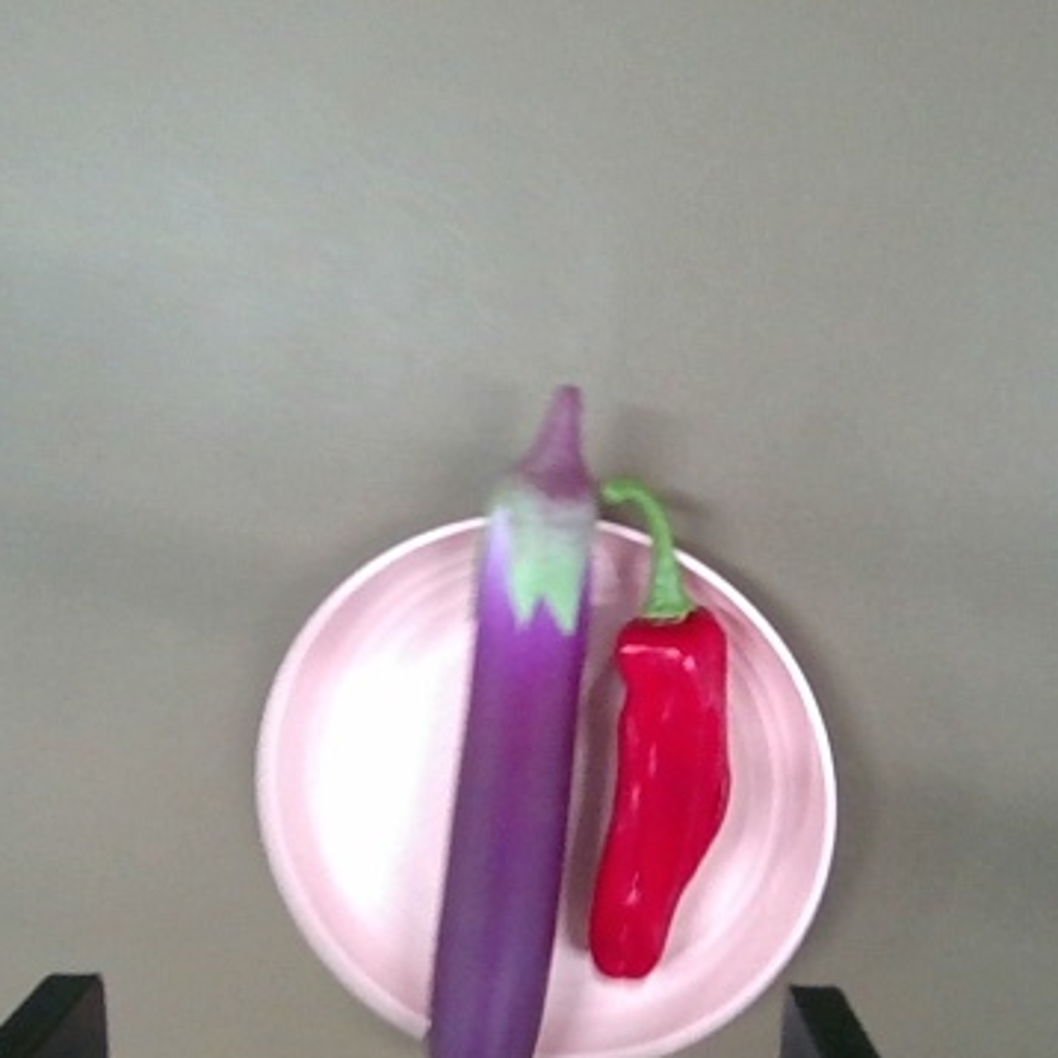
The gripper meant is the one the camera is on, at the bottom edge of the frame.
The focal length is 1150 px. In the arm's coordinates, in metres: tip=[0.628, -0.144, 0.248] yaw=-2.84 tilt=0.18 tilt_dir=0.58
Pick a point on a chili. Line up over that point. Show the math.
Chili: pixel (663, 787)
Spot straight below the gripper: (608, 701)
Gap right in the picture: about 0.019 m
Gap up in the picture: about -0.022 m
Picture right, in the arm's axes = (cos(yaw), sin(yaw)) = (cos(-2.84), sin(-2.84)) = (-0.955, -0.297)
Picture up, in the arm's axes = (-sin(yaw), cos(yaw)) = (0.297, -0.955)
Move = gap right * picture right + gap up * picture up = 0.019 * (-0.955, -0.297) + (-0.022) * (0.297, -0.955) = (-0.025, 0.015) m
Target = tip + move = (0.628, -0.144) + (-0.025, 0.015) = (0.603, -0.129) m
Length of the move = sqrt((-0.025)^2 + 0.015^2) = 0.029 m
Lined up to begin with (within 0.02 m)? 0.029 >= 0.02, so no
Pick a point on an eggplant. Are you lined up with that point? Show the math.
Eggplant: pixel (524, 817)
Spot straight below the gripper: (608, 701)
Gap right in the picture: about -0.023 m
Gap up in the picture: about -0.027 m
Picture right, in the arm's axes = (cos(yaw), sin(yaw)) = (cos(-2.84), sin(-2.84)) = (-0.955, -0.297)
Picture up, in the arm's axes = (-sin(yaw), cos(yaw)) = (0.297, -0.955)
Move = gap right * picture right + gap up * picture up = -0.023 * (-0.955, -0.297) + (-0.027) * (0.297, -0.955) = (0.014, 0.033) m
Target = tip + move = (0.628, -0.144) + (0.014, 0.033) = (0.642, -0.111) m
Length of the move = sqrt(0.014^2 + 0.033^2) = 0.036 m
Lined up (within 0.02 m)? 0.036 >= 0.02, so no
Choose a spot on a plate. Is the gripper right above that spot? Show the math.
Plate: pixel (364, 787)
Spot straight below the gripper: (608, 701)
Gap right in the picture: about -0.090 m
Gap up in the picture: about -0.034 m
Picture right, in the arm's axes = (cos(yaw), sin(yaw)) = (cos(-2.84), sin(-2.84)) = (-0.955, -0.297)
Picture up, in the arm's axes = (-sin(yaw), cos(yaw)) = (0.297, -0.955)
Move = gap right * picture right + gap up * picture up = -0.090 * (-0.955, -0.297) + (-0.034) * (0.297, -0.955) = (0.076, 0.059) m
Target = tip + move = (0.628, -0.144) + (0.076, 0.059) = (0.704, -0.085) m
Length of the move = sqrt(0.076^2 + 0.059^2) = 0.096 m
Lined up (within 0.02 m)? 0.096 >= 0.02, so no
